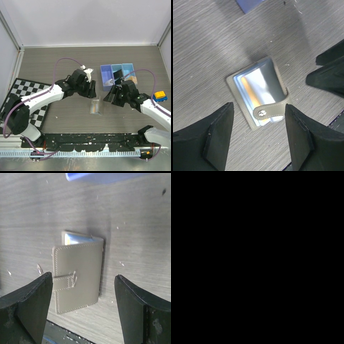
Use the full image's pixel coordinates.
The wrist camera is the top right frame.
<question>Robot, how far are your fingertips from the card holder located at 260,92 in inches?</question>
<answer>The card holder located at 260,92 is 4.3in away.</answer>
